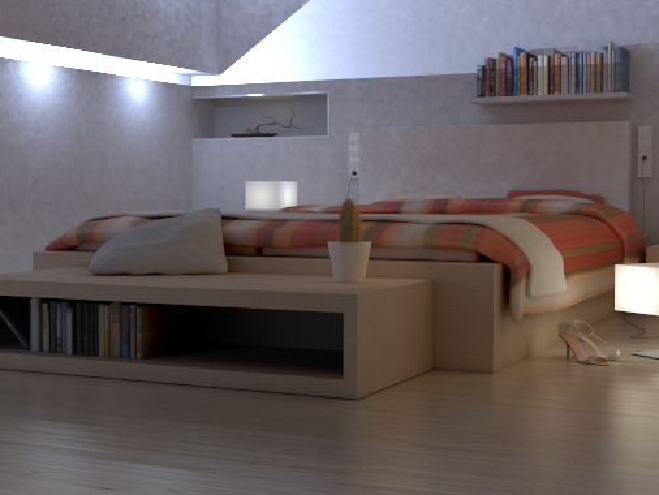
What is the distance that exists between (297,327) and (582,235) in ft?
4.97

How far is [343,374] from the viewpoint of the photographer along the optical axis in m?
3.45

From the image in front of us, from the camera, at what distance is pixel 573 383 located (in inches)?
143

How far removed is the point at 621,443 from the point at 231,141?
523 cm

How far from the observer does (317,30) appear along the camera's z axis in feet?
24.2

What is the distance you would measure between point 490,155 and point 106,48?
2.31 metres

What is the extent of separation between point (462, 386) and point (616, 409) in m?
0.54

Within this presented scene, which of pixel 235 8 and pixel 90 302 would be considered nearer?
pixel 90 302

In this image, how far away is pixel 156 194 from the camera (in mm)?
7440

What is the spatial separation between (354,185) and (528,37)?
1.41 meters

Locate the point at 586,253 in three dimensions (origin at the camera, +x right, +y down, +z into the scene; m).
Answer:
(1.06, 0.02, 4.78)

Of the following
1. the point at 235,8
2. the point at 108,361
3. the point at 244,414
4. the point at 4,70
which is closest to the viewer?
the point at 244,414

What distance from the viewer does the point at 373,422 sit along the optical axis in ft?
9.90

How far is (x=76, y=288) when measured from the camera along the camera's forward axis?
3746 millimetres

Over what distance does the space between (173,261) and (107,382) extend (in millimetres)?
597

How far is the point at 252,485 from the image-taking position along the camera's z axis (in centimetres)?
238

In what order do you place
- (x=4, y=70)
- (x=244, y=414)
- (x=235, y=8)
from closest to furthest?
1. (x=244, y=414)
2. (x=4, y=70)
3. (x=235, y=8)

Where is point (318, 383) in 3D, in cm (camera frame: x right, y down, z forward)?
(-3, 40, 339)

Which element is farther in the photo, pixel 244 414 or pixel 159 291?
pixel 159 291

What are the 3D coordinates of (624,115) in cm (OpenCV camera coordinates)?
(168, -75, 659)

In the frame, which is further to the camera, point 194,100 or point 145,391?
point 194,100

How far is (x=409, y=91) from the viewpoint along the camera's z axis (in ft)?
23.4

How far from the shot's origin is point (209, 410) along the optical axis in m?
3.17
